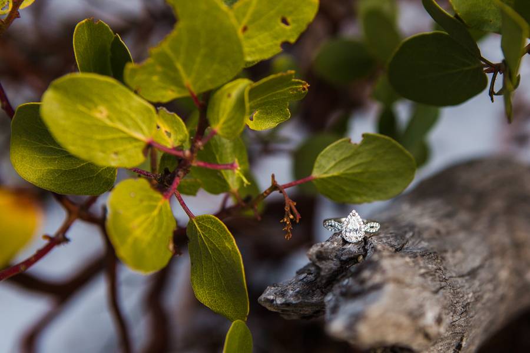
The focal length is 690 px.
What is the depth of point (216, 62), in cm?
20.2
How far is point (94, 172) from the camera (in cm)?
24.5
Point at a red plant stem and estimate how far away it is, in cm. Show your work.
Pixel: (217, 166)
Edge pixels: (193, 163), (238, 166)
Apparent size = sqrt((238 - 193)^2 + (166 - 163)^2) = 45 px
True size ≈ 1.5 cm
Distance = focal length * true size / apparent size = 690 * 1.5 / 45 = 23.0 cm
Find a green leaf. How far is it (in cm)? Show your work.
Pixel: (98, 119)
Edge pixels: (44, 93), (146, 143)
Apparent size = sqrt((146 - 44)^2 + (143 - 93)^2) = 114 px
True size ≈ 3.3 cm
Distance = focal length * true size / apparent size = 690 * 3.3 / 114 = 20.0 cm
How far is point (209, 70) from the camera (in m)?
0.204
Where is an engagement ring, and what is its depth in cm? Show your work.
Pixel: (351, 226)
Edge pixels: (323, 224), (378, 229)
Apparent size = sqrt((378 - 323)^2 + (229 - 224)^2) = 55 px
True size ≈ 1.9 cm
Distance = focal length * true size / apparent size = 690 * 1.9 / 55 = 23.8 cm
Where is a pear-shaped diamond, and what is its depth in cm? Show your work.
Pixel: (353, 227)
Edge pixels: (352, 242), (354, 209)
Apparent size = sqrt((354 - 352)^2 + (242 - 209)^2) = 33 px
True size ≈ 1.1 cm
Distance = focal length * true size / apparent size = 690 * 1.1 / 33 = 23.0 cm
